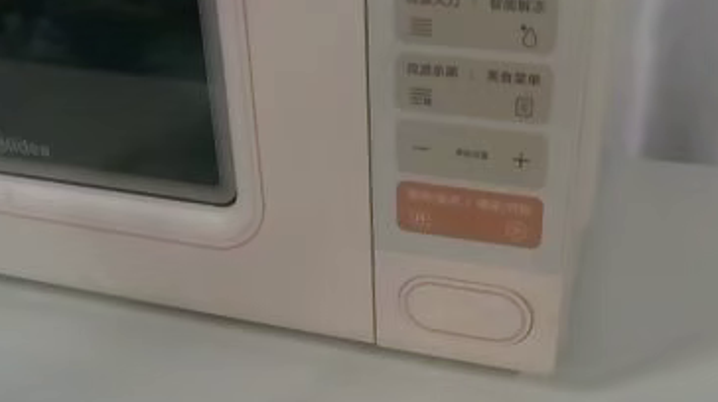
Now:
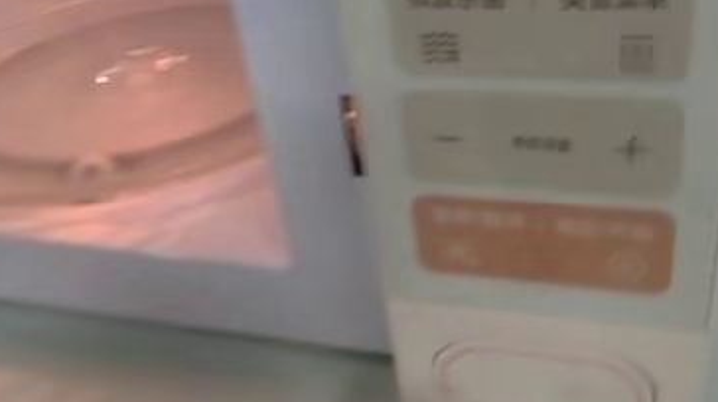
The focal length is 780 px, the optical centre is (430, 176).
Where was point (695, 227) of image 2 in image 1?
[554, 208]
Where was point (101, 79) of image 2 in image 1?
hidden
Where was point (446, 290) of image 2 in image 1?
[411, 243]
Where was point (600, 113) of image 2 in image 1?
[504, 138]
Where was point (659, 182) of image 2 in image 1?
[535, 179]
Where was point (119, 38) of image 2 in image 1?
hidden
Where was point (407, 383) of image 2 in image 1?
[380, 308]
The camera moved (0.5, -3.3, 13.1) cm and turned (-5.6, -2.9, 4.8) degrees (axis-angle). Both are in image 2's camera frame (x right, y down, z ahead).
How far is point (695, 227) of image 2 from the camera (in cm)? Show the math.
Match in image 1: (554, 208)
Lens distortion: small
Corrected for the turn = (554, 208) rotated by (5.6, 2.9, -4.8) degrees = (594, 119)
Shift in y = 119 - 227 = -108 px
Pixels from centre = 119 - 176 = -57 px
Depth = (focal length * move down - pixels from centre * move ahead) / shift = (780 * (-3.3) - (-57) * 13.1) / (-108) = (-2574 - (-746.7)) / (-108) = -1827.3 / (-108) = 16.9 cm
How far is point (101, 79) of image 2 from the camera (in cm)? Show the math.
Match in image 1: hidden, so can't triangulate
Depth ~ 37.8 cm
